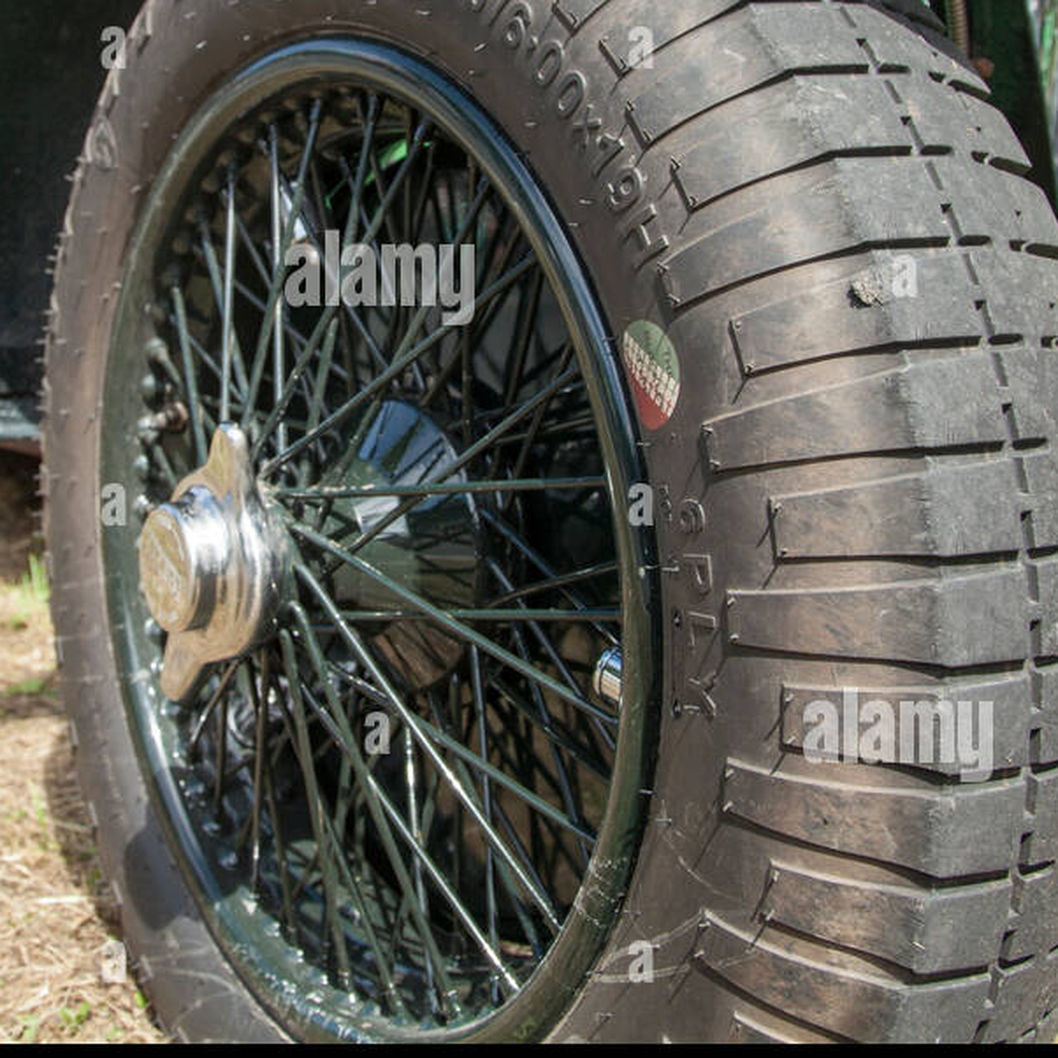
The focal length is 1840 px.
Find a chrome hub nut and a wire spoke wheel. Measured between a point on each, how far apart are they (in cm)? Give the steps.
Chrome hub nut: at (211, 566), depth ≈ 98.8 cm
Wire spoke wheel: at (392, 549), depth ≈ 97.3 cm
Gap in the image plane ≈ 9.8 cm
Depth gap = 98.8 - 97.3 = 1.5 cm
Straight-line distance = sqrt(gap in the image plane^2 + depth gap^2) = sqrt(9.8^2 + 1.5^2) = 9.9 cm
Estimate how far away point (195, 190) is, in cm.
109.1
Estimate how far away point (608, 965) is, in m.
0.790
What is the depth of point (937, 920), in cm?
69.7
